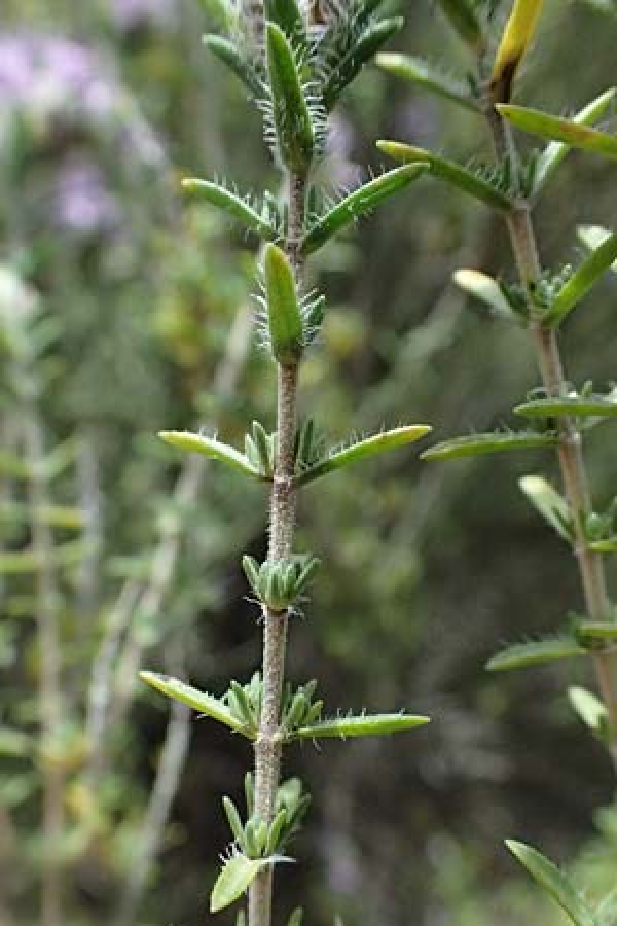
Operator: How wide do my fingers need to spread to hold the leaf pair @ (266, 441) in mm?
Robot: roughly 16 mm
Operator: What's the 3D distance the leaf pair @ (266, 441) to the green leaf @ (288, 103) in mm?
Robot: roughly 20 mm
